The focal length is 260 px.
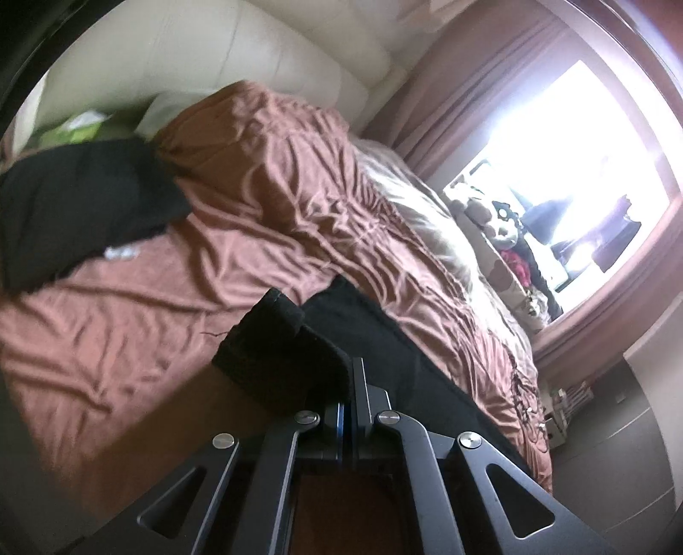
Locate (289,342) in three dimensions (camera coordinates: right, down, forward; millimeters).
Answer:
(-26, 23, 124)

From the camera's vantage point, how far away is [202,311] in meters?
0.287

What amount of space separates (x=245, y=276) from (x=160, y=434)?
0.817 ft

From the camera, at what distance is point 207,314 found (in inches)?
11.44

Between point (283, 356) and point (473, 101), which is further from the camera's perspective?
point (473, 101)

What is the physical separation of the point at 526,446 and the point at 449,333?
18.42 inches

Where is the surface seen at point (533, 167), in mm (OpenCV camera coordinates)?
(1559, -1034, 1535)

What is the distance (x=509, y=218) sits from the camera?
1.680m

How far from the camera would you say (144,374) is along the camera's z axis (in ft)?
0.645

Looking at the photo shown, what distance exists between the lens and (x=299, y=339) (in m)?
0.125

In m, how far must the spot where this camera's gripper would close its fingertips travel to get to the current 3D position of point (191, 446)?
0.184

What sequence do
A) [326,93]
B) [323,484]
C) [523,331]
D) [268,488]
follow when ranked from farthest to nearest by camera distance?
[523,331] > [326,93] > [323,484] > [268,488]

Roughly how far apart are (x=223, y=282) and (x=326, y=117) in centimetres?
62.2

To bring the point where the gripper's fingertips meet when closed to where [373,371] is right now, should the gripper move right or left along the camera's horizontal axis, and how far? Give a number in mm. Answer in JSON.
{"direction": "right", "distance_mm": 50}

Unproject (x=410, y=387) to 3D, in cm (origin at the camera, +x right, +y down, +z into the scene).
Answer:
(12.2, 16.6, 44.0)

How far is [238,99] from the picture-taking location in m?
0.378

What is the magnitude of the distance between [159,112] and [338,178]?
504 mm

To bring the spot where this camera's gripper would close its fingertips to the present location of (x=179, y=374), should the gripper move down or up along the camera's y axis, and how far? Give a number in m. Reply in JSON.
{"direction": "down", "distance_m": 0.047}

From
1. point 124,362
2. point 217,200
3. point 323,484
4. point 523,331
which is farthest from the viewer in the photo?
point 523,331

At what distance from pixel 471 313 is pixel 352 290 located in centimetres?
56.1

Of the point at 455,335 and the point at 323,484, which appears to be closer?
the point at 323,484

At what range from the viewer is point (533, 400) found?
80.8 cm

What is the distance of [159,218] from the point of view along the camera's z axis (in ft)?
0.895

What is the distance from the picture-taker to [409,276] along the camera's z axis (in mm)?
693

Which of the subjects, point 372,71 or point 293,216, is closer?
point 293,216

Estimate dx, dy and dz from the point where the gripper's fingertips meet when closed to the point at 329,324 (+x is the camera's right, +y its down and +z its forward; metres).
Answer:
(-0.020, 0.012, 0.285)

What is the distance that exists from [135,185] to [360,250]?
0.477 meters
